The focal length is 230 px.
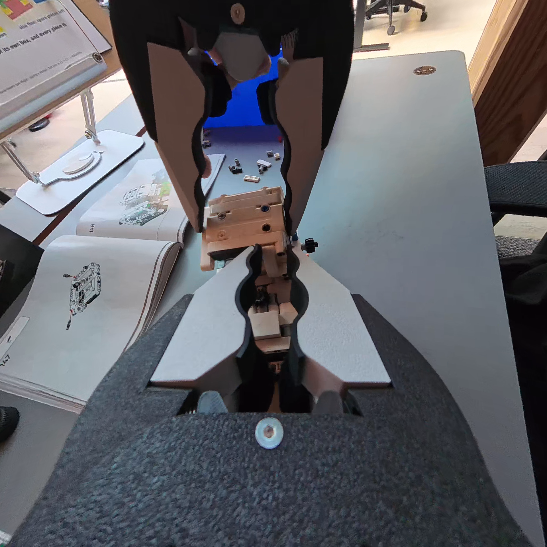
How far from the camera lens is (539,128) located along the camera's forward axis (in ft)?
4.199

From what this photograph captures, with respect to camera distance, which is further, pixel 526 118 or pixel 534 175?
pixel 526 118

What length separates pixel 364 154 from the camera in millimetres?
324

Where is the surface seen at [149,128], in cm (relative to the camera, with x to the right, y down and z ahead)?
(-6.5, -7.6, 12.0)

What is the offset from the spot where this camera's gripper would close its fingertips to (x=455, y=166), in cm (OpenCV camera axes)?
(22.3, -11.7, 12.9)

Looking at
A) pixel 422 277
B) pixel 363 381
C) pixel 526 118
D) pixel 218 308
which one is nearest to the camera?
pixel 363 381

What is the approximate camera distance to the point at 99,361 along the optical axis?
0.750 feet

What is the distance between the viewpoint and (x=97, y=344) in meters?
0.238

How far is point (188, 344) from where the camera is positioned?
0.074 m

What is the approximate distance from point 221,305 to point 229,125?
1.472ft

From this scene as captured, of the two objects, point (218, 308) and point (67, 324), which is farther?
point (67, 324)

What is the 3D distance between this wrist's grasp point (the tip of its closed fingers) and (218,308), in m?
0.073

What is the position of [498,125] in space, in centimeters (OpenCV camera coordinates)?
(59.7, -39.1, 60.7)

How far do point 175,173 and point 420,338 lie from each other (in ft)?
0.727

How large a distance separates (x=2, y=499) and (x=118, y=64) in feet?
1.804

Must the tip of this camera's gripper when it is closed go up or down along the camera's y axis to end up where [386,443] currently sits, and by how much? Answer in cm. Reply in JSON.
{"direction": "down", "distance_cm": 5.0}

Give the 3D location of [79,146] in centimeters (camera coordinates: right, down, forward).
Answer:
(-41.2, -27.0, 48.7)

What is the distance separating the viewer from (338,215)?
0.905 ft

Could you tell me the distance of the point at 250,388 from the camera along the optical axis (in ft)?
0.636

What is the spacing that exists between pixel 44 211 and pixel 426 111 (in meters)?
0.636

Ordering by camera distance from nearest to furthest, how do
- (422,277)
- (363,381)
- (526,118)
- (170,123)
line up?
(363,381)
(170,123)
(422,277)
(526,118)

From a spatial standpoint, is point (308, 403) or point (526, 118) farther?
point (526, 118)

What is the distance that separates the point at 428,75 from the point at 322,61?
45.3cm

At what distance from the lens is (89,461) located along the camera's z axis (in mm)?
49

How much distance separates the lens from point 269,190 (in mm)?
170

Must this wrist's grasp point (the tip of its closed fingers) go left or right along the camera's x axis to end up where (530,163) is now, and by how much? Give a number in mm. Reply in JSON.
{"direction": "right", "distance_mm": 348}

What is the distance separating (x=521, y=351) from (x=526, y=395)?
0.042 m
